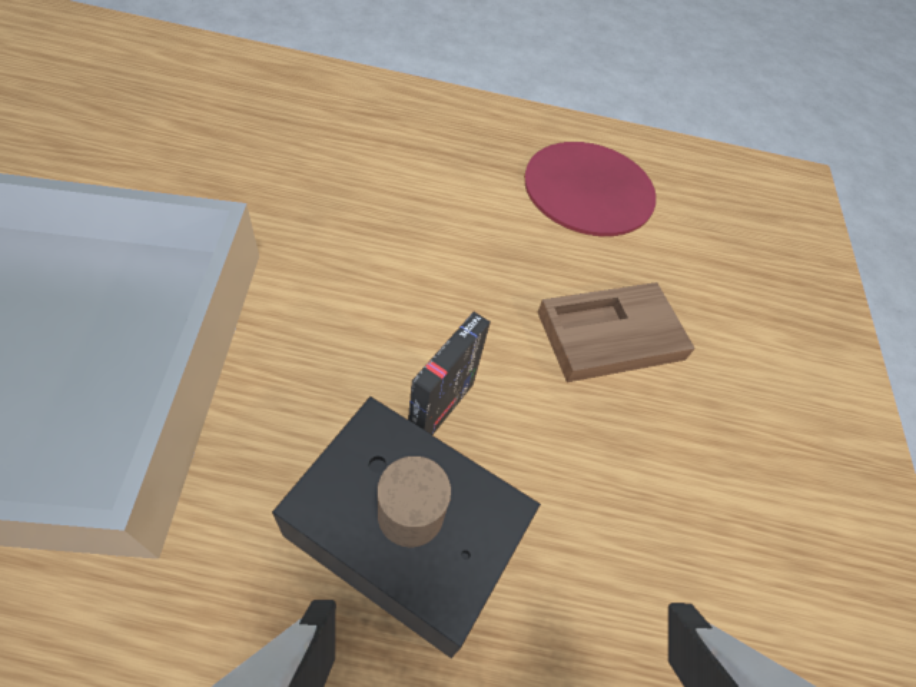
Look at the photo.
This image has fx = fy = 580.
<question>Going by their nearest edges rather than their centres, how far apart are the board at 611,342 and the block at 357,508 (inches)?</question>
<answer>3.5 in</answer>
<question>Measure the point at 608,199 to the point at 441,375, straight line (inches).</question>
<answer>9.5 in</answer>
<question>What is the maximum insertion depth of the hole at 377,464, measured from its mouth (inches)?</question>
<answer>0.2 in</answer>
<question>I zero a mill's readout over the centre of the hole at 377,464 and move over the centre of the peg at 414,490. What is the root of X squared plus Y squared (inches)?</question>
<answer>1.1 in</answer>
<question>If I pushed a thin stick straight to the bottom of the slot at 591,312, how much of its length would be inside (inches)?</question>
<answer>0.4 in</answer>
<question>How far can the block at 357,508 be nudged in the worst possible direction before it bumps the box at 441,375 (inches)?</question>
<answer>0.2 in</answer>
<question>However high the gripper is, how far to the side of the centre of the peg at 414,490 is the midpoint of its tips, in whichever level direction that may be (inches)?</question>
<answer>2.4 in</answer>
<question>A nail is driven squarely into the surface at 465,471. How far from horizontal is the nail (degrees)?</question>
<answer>90 degrees</answer>
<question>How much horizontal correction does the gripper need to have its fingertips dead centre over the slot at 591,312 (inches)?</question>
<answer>8.3 in</answer>
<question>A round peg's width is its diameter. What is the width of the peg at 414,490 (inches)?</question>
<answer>1.1 in</answer>
